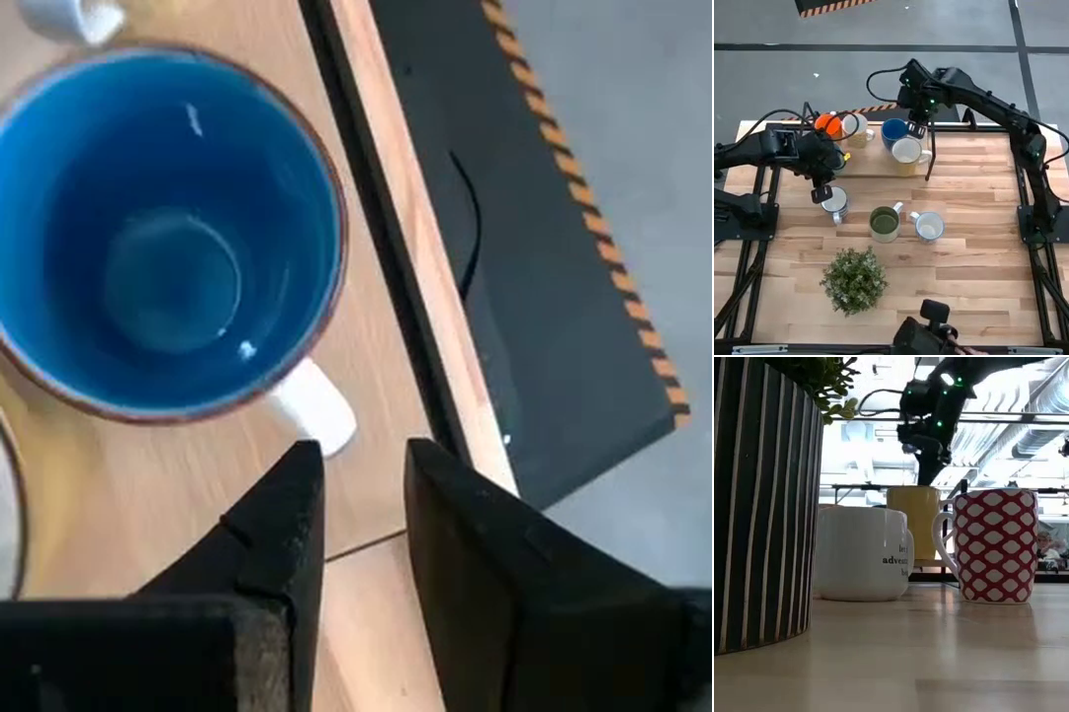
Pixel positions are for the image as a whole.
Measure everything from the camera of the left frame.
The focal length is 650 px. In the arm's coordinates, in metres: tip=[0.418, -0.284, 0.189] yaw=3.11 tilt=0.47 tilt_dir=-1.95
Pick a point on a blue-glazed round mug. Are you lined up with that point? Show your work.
Blue-glazed round mug: pixel (155, 228)
Spot straight below the gripper: (270, 434)
Gap right in the image: about -0.044 m
Gap up in the image: about 0.075 m
Image right, in the arm's axes = (cos(yaw), sin(yaw)) = (cos(3.11), sin(3.11)) = (-1.000, 0.032)
Image up, in the arm's axes = (-sin(yaw), cos(yaw)) = (-0.032, -1.000)
Move = gap right * image right + gap up * image up = -0.044 * (-1.000, 0.032) + 0.075 * (-0.032, -1.000) = (0.042, -0.076) m
Target = tip + move = (0.418, -0.284) + (0.042, -0.076) = (0.460, -0.360) m
Length of the move = sqrt(0.042^2 + (-0.076)^2) = 0.087 m
Lined up (within 0.02 m)? 0.087 >= 0.02, so no
